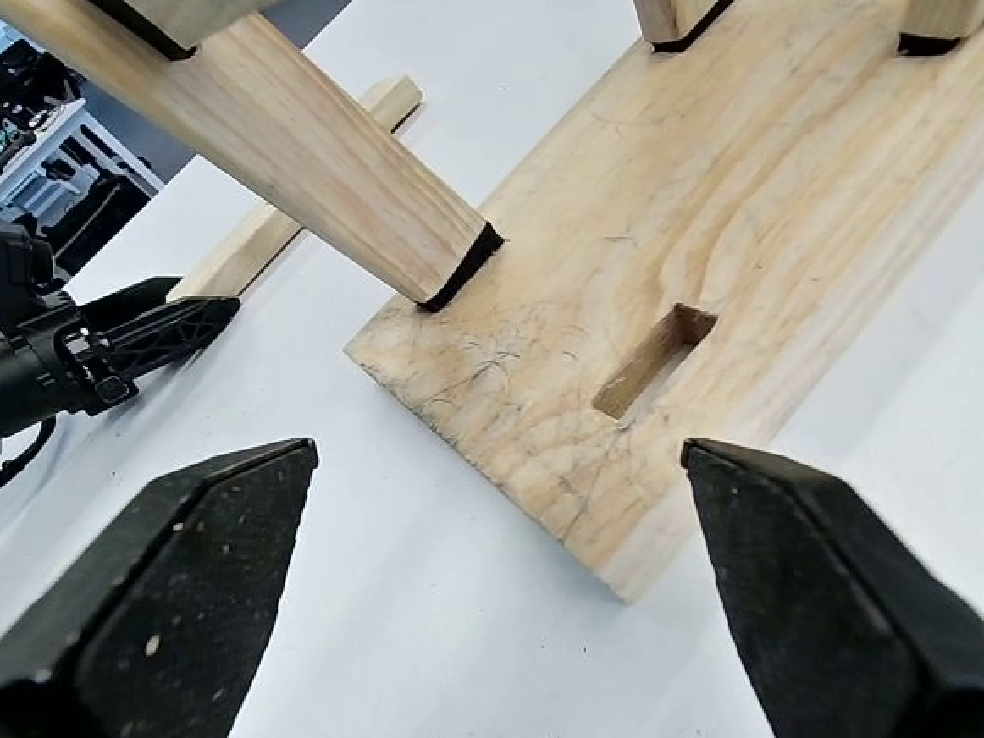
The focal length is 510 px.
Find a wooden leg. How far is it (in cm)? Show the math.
Pixel: (248, 102)
Opposite edges: (204, 156), (285, 39)
Span in pixels = sqrt((285 - 204)**2 + (156 - 39)**2) = 142 px
Actual span ~ 3.7 cm
Depth = focal length * actual span / span in pixels = 510 * 3.7 / 142 = 13.3 cm
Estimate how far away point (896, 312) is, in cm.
13.2
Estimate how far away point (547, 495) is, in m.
0.130
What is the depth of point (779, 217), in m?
0.137
